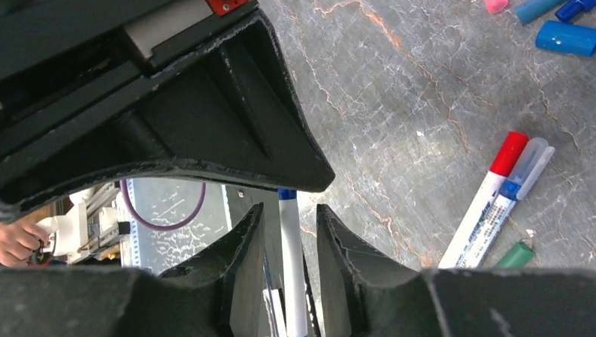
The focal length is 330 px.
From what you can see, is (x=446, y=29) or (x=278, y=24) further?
(x=278, y=24)

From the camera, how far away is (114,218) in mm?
770

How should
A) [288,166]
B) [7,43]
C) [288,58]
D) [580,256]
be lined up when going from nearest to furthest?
[7,43]
[288,166]
[580,256]
[288,58]

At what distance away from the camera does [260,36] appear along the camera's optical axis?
12.3cm

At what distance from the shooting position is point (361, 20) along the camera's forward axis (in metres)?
0.318

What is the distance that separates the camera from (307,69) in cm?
36.6

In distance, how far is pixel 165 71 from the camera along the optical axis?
0.095 meters

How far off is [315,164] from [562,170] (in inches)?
6.67

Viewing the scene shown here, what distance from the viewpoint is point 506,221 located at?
0.748 ft

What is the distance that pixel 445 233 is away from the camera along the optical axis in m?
0.256

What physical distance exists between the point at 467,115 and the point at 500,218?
0.080 meters

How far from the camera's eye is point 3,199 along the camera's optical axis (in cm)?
7.2

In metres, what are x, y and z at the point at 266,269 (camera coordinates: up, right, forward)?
(-0.124, -0.039, 0.397)

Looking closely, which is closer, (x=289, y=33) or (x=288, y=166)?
(x=288, y=166)

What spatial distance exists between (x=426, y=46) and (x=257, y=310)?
25.1cm

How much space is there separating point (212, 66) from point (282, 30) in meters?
0.311

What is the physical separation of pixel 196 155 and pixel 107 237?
0.792 metres

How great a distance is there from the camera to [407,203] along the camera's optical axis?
0.915 feet

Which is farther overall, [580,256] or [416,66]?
[416,66]

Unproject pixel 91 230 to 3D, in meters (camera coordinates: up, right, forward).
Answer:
(-0.170, -0.563, 0.869)

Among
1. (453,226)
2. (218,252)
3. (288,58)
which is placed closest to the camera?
(218,252)

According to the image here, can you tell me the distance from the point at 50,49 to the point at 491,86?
10.23 inches

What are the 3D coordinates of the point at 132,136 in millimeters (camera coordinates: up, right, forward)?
(9, -49, 95)
